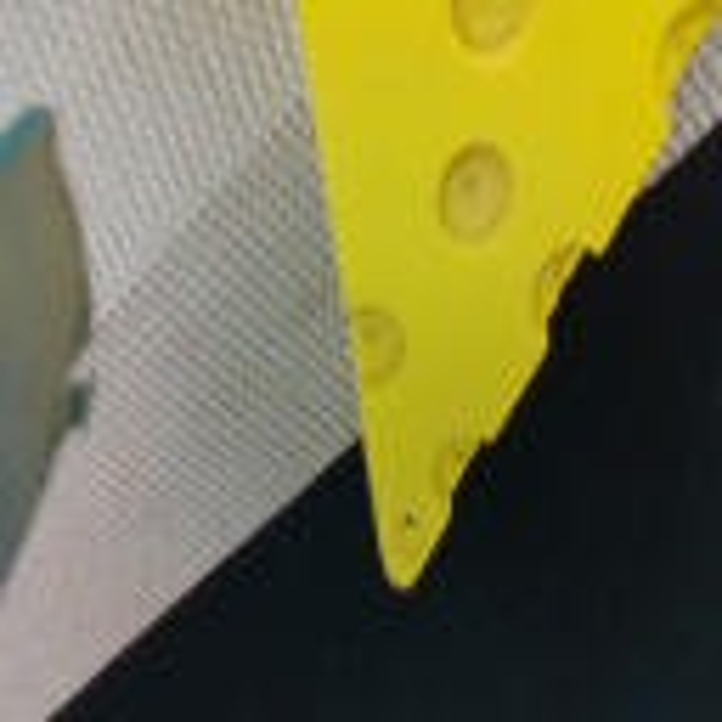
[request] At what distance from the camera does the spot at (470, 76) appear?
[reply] 75 mm
